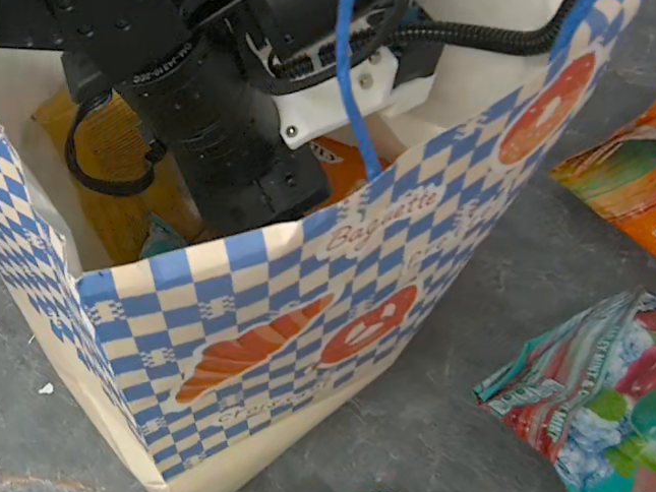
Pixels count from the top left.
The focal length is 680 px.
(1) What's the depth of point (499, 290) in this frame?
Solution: 508mm
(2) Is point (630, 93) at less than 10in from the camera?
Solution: no
